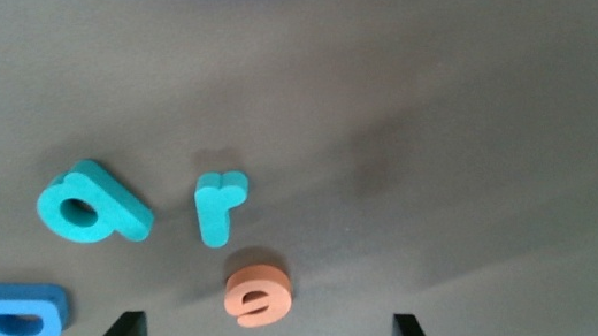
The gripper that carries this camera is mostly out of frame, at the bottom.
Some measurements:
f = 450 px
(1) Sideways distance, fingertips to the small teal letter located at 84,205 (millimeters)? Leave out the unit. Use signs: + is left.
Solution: 61
